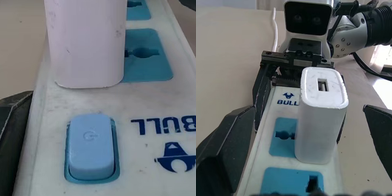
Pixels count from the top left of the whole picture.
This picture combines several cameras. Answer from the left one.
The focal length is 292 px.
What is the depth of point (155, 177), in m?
0.067
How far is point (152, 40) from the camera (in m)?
0.109
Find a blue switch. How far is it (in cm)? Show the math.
Pixel: (91, 150)
Opposite edges: (90, 113), (90, 180)
Size in pixels = 180 − 113 = 67 px
Physical size ≈ 1.7 cm
Depth = focal length × physical size / size in pixels = 292 × 1.7 / 67 = 7.4 cm
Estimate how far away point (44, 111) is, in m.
0.084
